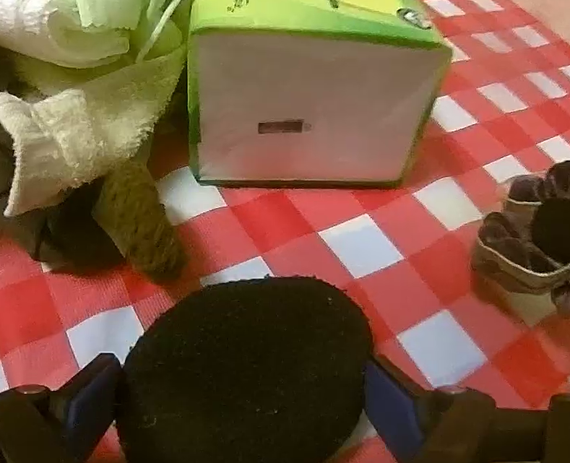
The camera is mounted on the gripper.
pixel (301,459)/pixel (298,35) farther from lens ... pixel (298,35)
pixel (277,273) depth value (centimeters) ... 20.1
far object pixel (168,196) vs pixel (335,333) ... pixel (168,196)
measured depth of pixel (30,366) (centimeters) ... 16.3
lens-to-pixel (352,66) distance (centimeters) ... 18.5
